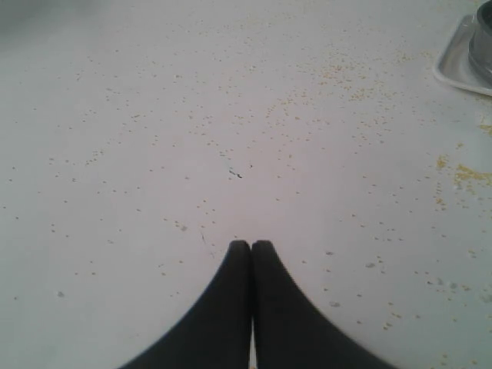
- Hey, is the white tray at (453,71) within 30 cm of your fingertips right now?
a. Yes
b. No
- b.
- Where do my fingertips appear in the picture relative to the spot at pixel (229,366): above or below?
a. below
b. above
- b.
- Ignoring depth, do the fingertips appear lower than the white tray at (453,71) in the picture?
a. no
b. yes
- b.
